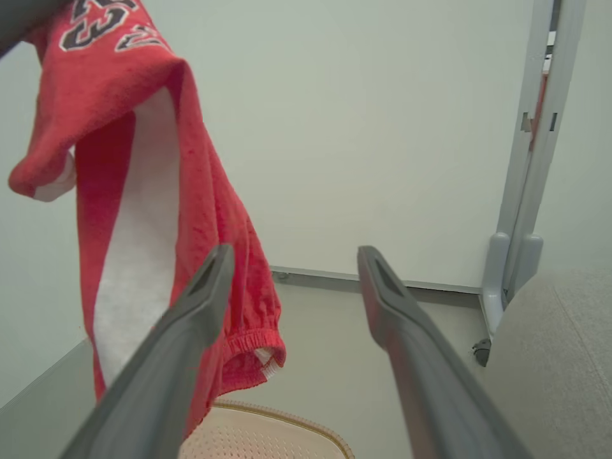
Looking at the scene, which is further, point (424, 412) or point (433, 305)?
point (433, 305)

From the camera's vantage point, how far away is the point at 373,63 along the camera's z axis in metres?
0.670

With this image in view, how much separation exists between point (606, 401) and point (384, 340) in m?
0.320

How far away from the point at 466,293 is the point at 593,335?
0.602 meters

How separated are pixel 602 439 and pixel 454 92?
0.607 m

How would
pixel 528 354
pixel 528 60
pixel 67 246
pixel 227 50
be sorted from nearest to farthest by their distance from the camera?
pixel 528 354 → pixel 528 60 → pixel 67 246 → pixel 227 50

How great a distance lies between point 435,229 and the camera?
78.0 centimetres

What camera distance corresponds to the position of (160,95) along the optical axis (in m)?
0.123

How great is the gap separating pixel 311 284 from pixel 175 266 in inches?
35.01

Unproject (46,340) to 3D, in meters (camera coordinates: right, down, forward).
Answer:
(-0.570, 0.246, 0.631)

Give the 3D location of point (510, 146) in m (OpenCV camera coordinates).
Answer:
(0.421, -0.171, 0.666)

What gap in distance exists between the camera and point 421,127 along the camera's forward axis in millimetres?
697

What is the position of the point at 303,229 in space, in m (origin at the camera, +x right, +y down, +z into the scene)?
(-0.010, 0.003, 0.888)

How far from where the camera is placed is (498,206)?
71.8 centimetres

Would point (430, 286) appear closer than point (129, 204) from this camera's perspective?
No

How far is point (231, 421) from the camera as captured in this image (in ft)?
1.580

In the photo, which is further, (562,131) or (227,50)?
(227,50)

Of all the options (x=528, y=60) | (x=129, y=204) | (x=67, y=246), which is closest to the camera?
(x=129, y=204)

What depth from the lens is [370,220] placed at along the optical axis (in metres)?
0.820

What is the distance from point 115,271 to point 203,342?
0.079 metres

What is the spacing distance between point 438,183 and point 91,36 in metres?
0.730

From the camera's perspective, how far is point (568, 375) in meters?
0.315

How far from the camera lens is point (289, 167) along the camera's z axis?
32.34 inches
